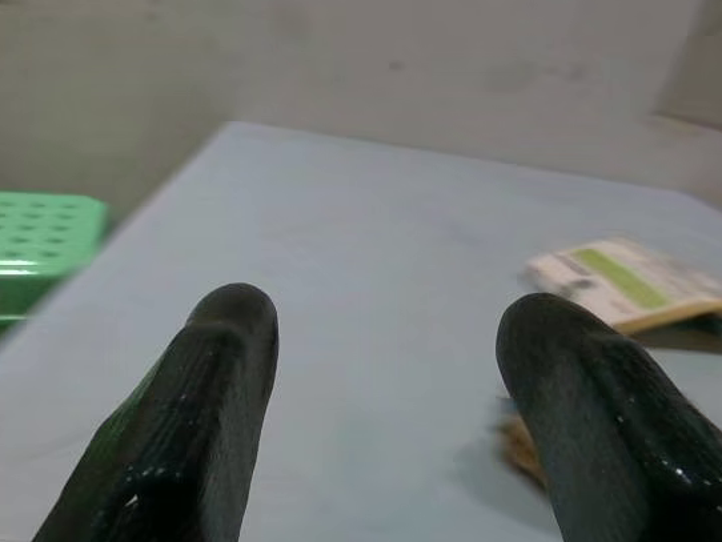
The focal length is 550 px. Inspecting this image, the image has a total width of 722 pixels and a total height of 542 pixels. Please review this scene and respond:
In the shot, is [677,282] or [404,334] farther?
[677,282]

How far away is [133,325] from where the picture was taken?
0.282 meters

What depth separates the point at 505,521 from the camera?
0.211m

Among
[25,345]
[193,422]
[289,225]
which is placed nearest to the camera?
[193,422]

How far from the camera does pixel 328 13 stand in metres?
0.820

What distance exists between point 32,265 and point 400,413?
1.742 ft

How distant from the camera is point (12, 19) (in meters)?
0.808

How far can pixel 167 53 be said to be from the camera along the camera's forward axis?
0.829 meters

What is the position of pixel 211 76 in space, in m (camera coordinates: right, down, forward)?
(-0.235, -0.305, 0.842)

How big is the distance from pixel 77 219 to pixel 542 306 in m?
0.806

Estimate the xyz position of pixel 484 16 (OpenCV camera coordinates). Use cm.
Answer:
(19.0, -39.3, 83.5)

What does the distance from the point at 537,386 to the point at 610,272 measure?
350 millimetres

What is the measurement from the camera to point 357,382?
0.895 feet

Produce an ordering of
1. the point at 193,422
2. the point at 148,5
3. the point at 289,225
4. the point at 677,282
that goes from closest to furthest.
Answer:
the point at 193,422, the point at 677,282, the point at 289,225, the point at 148,5

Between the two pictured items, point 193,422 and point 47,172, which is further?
point 47,172

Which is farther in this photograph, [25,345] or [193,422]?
[25,345]

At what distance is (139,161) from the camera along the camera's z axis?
88.4cm

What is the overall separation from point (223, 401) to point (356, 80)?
0.851m

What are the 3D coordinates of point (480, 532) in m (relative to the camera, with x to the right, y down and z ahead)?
(0.045, 0.098, 0.204)

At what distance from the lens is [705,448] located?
61 mm

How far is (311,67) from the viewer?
0.844m

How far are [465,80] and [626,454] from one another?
0.878 m

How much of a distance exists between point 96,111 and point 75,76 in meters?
0.058
